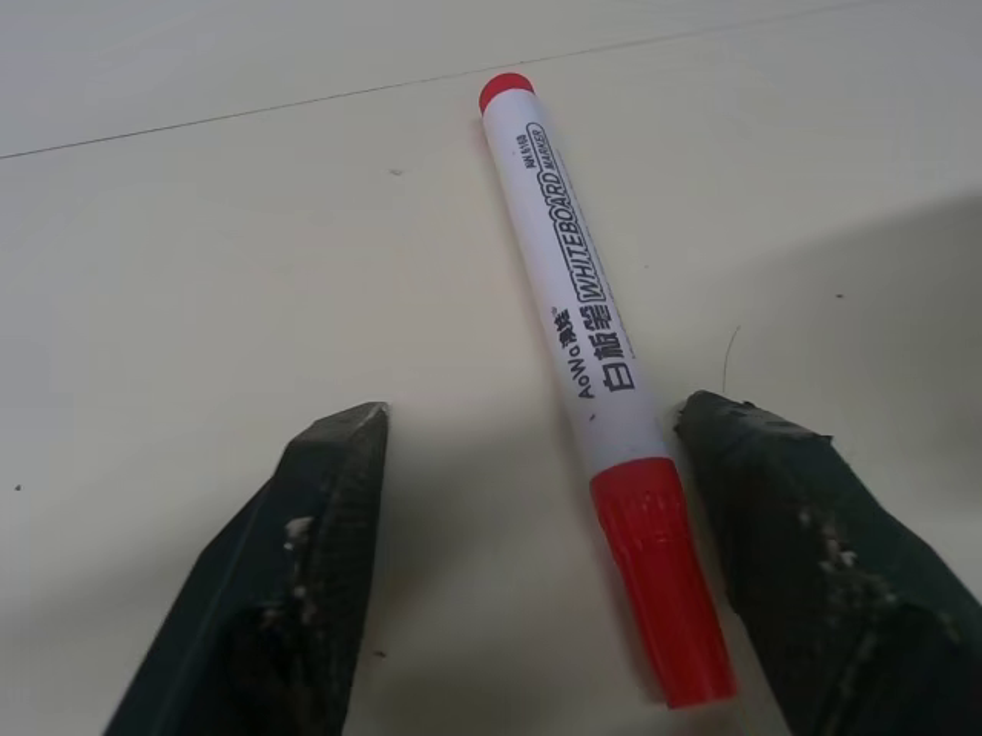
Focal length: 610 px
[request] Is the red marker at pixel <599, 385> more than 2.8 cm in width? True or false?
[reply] false
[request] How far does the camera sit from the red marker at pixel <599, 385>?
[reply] 3.8 in
